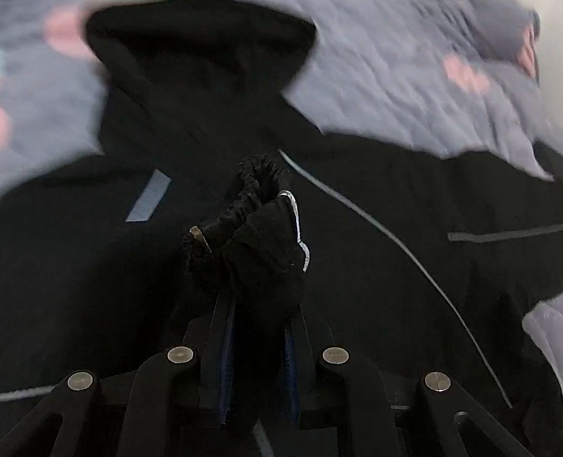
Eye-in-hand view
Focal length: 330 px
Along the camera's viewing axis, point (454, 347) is 0.26 meters out.
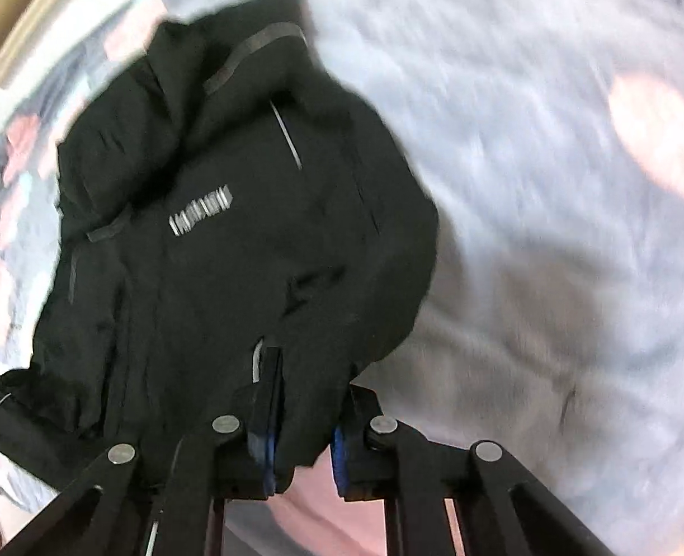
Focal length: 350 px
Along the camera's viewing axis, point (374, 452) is 0.07 meters out.
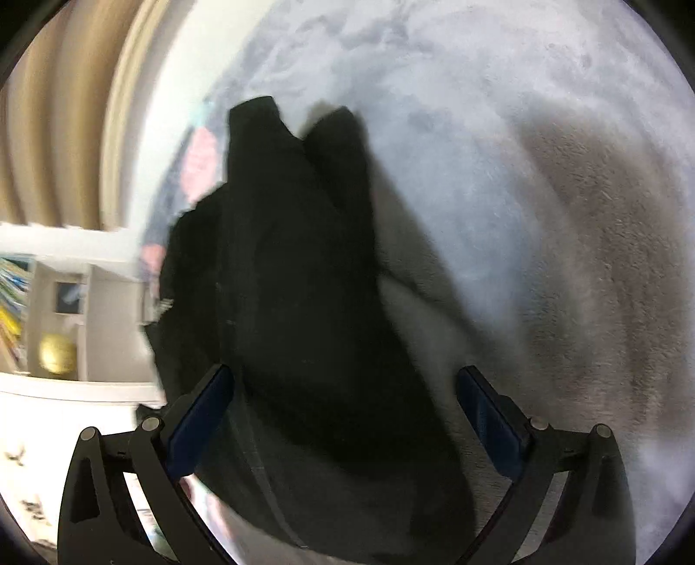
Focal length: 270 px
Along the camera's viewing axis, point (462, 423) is 0.10 meters out.
